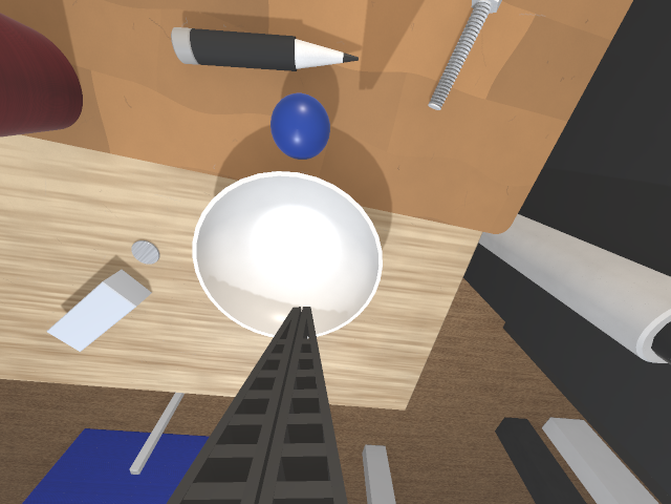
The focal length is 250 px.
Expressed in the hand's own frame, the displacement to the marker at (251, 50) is 37 mm left, 118 mm up and 101 mm forward.
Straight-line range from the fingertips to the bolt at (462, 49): 189 mm.
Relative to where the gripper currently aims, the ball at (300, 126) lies 7 mm left and 76 mm up.
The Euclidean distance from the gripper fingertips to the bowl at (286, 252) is 123 mm.
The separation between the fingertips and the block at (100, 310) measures 232 mm.
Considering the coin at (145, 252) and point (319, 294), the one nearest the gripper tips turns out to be point (319, 294).
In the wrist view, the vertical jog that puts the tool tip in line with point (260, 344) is 140 mm down.
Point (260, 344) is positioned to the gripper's left.
